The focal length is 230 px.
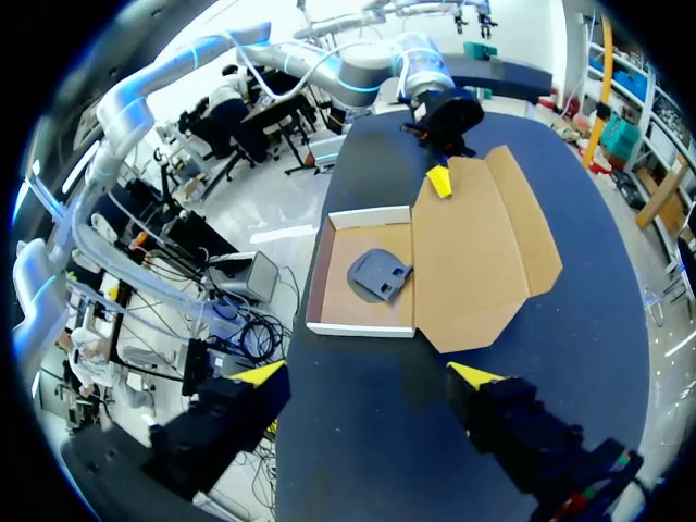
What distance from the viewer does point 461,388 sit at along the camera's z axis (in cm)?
8.3

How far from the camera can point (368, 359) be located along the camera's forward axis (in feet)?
0.99

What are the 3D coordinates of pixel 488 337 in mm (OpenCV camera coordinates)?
(121, 57, 193)

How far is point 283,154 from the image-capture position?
2158 mm

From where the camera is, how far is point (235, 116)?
1448 millimetres

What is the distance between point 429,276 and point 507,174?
0.16 m

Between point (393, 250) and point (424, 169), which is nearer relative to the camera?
point (393, 250)

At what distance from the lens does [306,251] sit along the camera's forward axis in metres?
1.39

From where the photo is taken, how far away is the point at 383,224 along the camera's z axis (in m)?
0.39

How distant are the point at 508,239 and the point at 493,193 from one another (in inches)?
2.48

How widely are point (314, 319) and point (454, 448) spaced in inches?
10.67

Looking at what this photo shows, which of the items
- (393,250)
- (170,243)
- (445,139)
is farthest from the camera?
(170,243)

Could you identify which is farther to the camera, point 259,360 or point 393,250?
point 259,360

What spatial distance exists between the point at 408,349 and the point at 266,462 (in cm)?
122.8

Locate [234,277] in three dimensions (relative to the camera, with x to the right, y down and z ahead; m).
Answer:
(-0.675, -0.007, 1.051)

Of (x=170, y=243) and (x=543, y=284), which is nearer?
(x=543, y=284)

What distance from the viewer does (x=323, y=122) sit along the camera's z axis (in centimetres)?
213.2

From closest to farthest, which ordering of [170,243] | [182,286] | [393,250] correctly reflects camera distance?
[393,250] → [170,243] → [182,286]

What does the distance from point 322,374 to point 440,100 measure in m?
0.42

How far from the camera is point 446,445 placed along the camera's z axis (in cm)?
22.2

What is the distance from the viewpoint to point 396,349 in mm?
299

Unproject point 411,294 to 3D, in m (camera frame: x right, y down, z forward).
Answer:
(0.069, 0.022, 0.327)

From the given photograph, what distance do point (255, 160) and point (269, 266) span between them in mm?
1849
